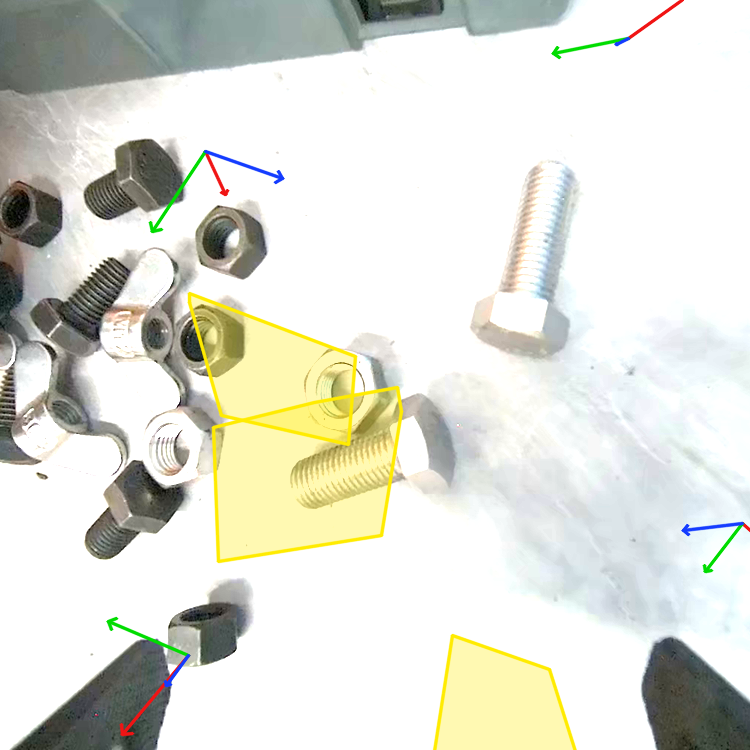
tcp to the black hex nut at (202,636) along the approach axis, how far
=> Around 1.7 inches.
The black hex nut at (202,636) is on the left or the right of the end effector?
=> Left.
